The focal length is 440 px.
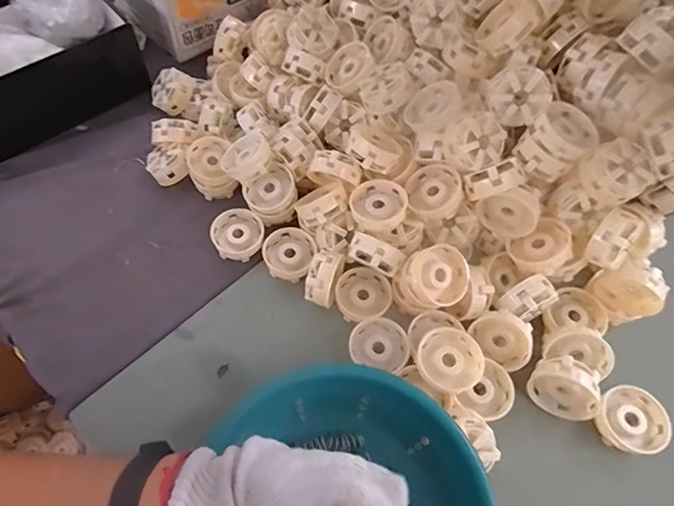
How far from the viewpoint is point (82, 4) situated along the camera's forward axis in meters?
0.672

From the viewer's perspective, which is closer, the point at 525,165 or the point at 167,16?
the point at 525,165

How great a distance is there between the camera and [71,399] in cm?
48.4

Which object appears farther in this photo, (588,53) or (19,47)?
(19,47)

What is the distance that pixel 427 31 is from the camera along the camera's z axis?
58.0 centimetres

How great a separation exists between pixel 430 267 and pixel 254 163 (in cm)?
24.8

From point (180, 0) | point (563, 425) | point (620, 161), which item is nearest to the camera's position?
point (620, 161)

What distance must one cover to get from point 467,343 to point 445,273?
0.082 m

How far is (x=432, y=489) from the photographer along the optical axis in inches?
17.96

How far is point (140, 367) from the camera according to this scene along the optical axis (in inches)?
19.98

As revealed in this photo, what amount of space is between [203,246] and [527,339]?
0.416 m

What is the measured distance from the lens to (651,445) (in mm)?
509

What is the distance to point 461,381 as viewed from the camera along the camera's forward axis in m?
0.481

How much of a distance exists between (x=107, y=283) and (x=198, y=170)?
0.620ft

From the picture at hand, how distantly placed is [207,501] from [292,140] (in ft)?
1.389

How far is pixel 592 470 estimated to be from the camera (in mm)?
502

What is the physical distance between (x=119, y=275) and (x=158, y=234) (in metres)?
0.073

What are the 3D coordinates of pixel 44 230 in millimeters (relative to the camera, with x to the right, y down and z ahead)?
(-399, -31, 577)

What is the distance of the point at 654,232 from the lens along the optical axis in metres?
0.527

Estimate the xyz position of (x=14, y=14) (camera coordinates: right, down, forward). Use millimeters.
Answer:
(-515, -380, 673)

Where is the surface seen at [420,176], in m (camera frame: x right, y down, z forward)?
(0.104, -0.097, 0.563)

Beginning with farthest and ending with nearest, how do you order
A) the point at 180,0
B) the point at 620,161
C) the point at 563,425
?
the point at 180,0
the point at 563,425
the point at 620,161

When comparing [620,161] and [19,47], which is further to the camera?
[19,47]
